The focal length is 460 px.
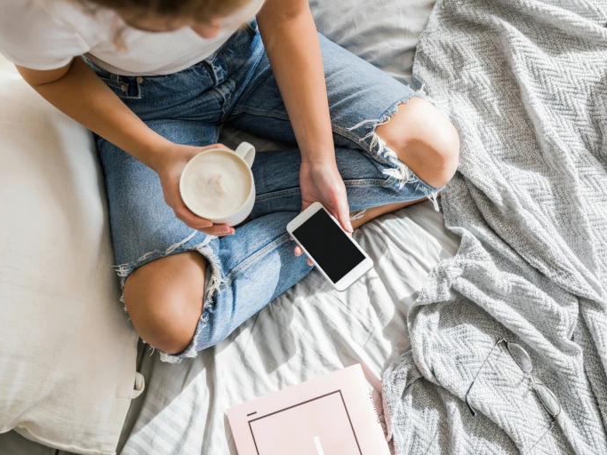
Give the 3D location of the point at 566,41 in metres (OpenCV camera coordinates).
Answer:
(0.55, -0.39, 0.95)

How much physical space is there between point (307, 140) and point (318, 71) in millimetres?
117

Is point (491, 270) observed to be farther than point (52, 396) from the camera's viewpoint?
Yes

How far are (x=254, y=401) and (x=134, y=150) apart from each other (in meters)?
0.46

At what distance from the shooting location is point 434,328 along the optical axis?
2.73 feet

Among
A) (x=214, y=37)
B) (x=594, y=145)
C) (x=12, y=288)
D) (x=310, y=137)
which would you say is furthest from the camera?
(x=594, y=145)

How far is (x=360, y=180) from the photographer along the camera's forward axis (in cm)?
81

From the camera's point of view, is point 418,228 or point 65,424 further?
point 418,228

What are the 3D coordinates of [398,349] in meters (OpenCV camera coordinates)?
(0.17, 0.22, 0.84)

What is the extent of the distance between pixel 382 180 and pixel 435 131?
129mm

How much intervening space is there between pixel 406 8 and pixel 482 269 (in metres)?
0.60

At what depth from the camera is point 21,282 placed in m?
0.67

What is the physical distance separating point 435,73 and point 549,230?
1.31 feet

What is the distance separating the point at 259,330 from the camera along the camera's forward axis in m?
0.86

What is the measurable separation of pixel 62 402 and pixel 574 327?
87 centimetres

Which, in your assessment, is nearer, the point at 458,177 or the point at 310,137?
the point at 310,137

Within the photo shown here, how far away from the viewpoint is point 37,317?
0.67 m

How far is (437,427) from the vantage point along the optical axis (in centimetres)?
79

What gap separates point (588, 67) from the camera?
93 centimetres

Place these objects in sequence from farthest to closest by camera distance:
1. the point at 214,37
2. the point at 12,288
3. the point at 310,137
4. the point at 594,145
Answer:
the point at 594,145 > the point at 310,137 > the point at 12,288 > the point at 214,37

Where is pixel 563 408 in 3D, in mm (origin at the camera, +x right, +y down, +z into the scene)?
(452, 315, 796)

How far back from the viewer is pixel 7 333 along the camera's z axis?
65 centimetres

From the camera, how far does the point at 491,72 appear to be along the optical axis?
3.17ft
